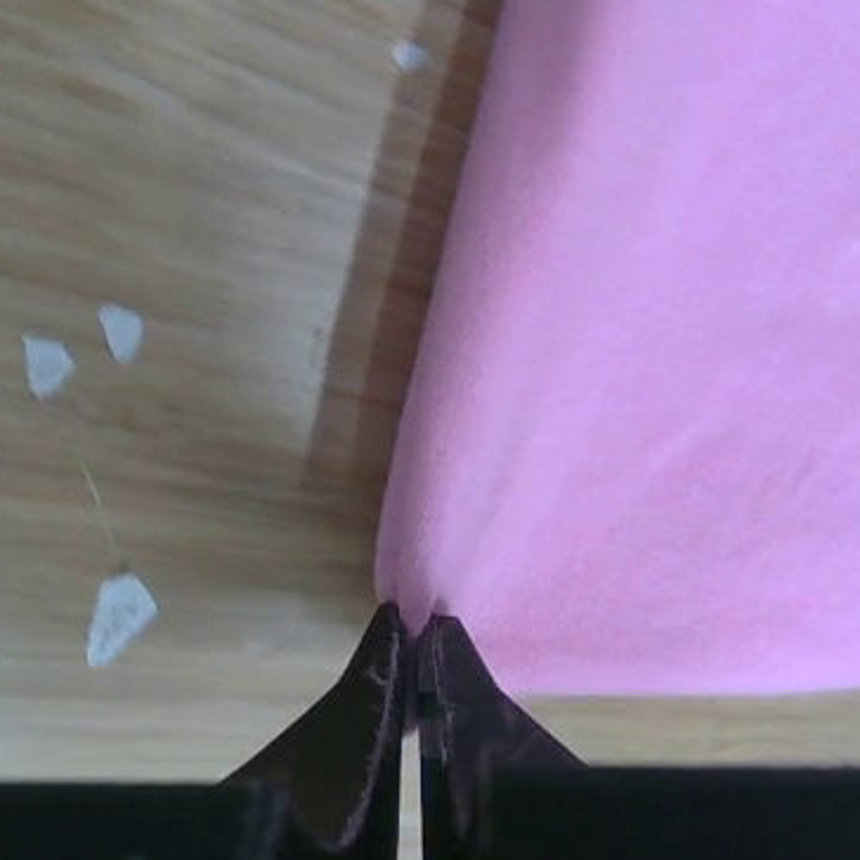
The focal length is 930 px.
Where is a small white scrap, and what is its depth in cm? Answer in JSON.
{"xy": [124, 603], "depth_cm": 13.9}
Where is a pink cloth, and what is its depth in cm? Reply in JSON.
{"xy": [806, 348], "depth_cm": 16.2}
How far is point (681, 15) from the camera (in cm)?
12.4
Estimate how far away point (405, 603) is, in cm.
15.1
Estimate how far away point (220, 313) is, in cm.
12.5
